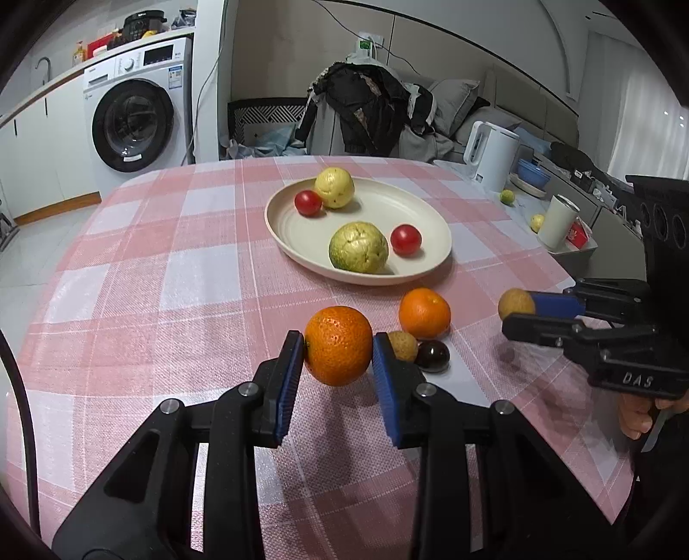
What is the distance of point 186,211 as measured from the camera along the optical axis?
28.9 centimetres

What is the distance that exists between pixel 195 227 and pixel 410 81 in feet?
6.128

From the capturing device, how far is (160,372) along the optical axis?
141 millimetres

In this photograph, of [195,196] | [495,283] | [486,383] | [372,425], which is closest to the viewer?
[372,425]

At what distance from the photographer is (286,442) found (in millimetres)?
125

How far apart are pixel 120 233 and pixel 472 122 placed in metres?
1.749

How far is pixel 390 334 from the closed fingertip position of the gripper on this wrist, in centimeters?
5.2

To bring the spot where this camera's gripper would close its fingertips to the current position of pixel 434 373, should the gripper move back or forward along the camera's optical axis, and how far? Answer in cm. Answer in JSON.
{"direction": "forward", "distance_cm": 3.8}

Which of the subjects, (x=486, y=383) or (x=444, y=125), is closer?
(x=486, y=383)

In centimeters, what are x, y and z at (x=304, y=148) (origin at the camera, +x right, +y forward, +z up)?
(-20.5, 156.0, 76.9)

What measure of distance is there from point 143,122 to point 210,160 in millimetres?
485

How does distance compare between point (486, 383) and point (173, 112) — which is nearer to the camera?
point (486, 383)

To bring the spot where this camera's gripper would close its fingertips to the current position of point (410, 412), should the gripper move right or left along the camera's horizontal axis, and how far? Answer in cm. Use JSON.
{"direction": "right", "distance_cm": 2.3}

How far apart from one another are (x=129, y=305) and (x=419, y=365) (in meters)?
0.235

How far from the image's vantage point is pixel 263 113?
4.829ft

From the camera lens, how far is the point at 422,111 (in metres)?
1.091

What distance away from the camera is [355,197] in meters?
0.343

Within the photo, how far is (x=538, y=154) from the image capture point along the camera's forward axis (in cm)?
129.4

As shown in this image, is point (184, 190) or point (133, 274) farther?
point (184, 190)

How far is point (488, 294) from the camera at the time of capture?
0.238 meters

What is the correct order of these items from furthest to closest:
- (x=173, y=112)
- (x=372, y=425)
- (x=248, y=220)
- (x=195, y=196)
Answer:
(x=173, y=112) > (x=195, y=196) > (x=248, y=220) > (x=372, y=425)

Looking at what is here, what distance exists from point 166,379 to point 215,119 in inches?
49.80

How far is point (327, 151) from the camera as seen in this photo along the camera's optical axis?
1095 millimetres

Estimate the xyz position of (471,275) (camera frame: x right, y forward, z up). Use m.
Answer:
(0.143, 0.257, -0.006)

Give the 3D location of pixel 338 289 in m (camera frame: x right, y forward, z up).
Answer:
(0.001, 0.222, -0.016)

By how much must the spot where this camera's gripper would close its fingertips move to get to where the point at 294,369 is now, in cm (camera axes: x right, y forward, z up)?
(-1.5, -3.7, -0.2)

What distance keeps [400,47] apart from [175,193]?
6.172ft
